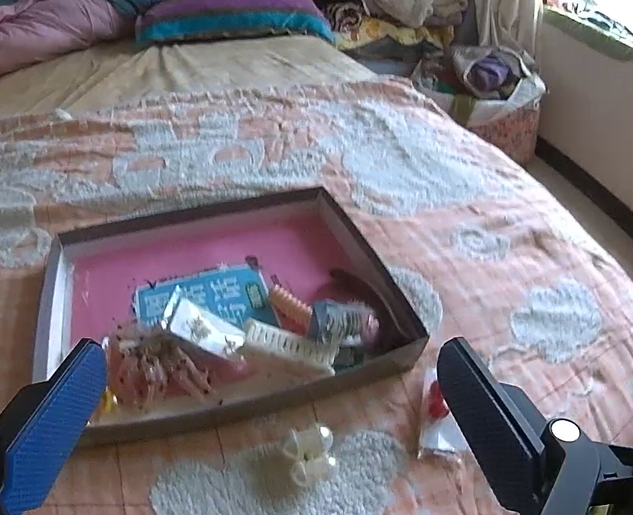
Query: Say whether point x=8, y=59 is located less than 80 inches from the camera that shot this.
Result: yes
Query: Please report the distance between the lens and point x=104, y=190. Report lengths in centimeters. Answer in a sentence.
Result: In this image, the depth of point x=104, y=190 is roughly 48.2 centimeters.
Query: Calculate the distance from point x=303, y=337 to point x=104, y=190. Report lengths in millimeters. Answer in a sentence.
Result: Point x=303, y=337 and point x=104, y=190 sit about 355 millimeters from each other.
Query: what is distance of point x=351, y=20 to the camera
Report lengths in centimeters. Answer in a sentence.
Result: From the viewpoint of this photo, point x=351, y=20 is 149.4 centimeters away.
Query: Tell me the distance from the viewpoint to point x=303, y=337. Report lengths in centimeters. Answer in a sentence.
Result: Point x=303, y=337 is at a depth of 30.3 centimeters.
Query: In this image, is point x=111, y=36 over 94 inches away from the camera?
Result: no
